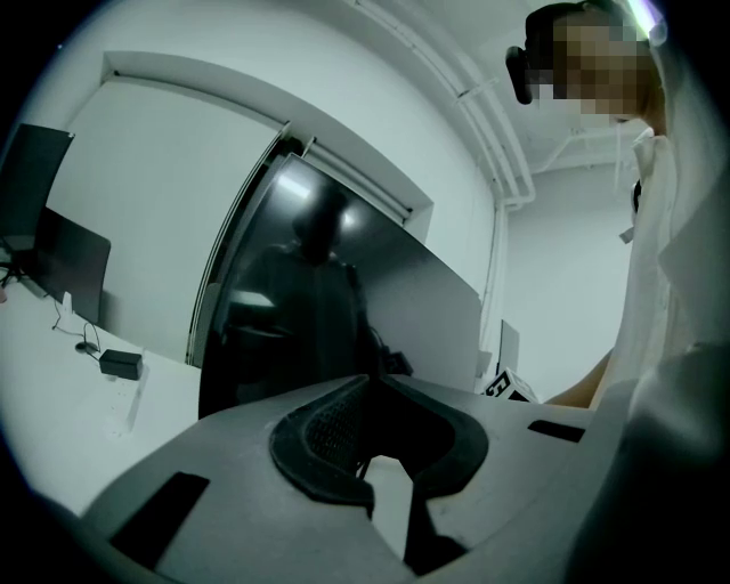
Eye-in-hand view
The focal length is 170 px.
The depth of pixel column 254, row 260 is 14.7 cm.
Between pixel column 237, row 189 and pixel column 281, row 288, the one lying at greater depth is pixel column 237, row 189.
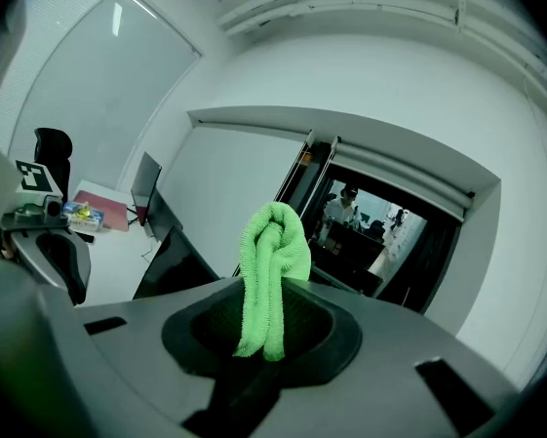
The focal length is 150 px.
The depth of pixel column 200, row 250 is 86.6 cm.
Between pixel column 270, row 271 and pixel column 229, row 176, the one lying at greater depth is pixel column 229, row 176.
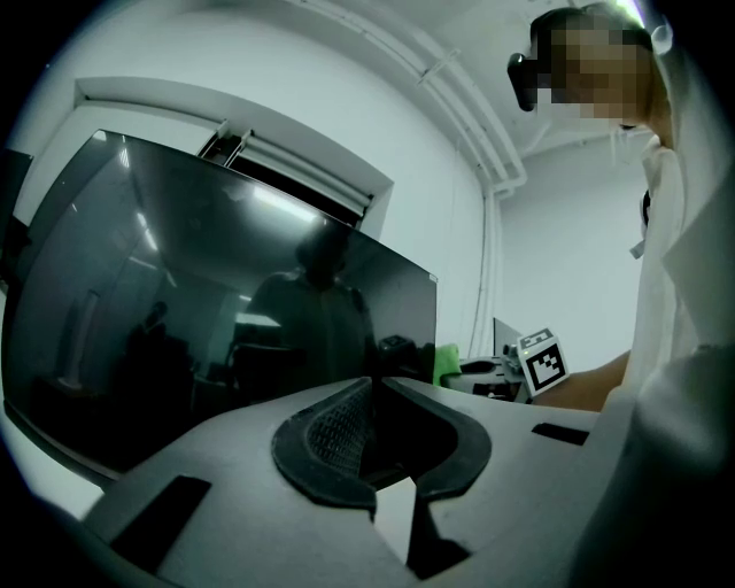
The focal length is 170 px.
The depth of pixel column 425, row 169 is 94.0 cm.
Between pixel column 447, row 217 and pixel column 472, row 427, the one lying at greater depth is pixel column 447, row 217.
